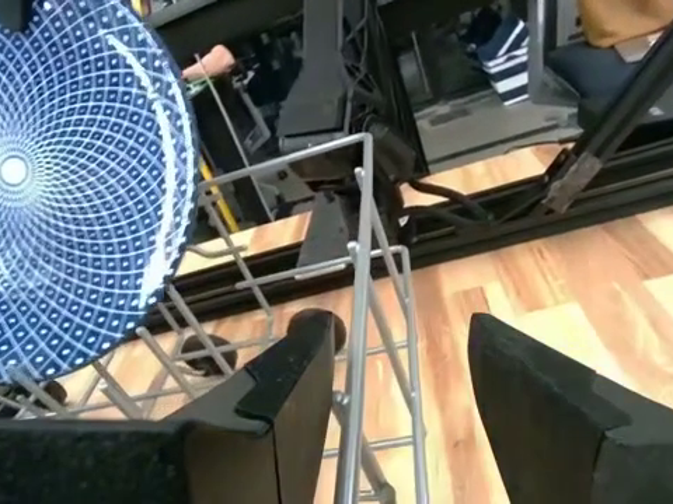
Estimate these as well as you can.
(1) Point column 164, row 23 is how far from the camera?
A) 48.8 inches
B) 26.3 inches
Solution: B
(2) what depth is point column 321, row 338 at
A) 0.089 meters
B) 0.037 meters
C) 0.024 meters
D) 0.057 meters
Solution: A
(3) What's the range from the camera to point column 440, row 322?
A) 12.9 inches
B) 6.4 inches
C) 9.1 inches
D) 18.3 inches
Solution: A
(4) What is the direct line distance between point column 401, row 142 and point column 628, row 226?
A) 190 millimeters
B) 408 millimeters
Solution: A
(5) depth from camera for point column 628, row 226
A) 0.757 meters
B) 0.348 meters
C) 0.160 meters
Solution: B
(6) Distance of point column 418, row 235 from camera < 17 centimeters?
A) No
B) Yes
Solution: A
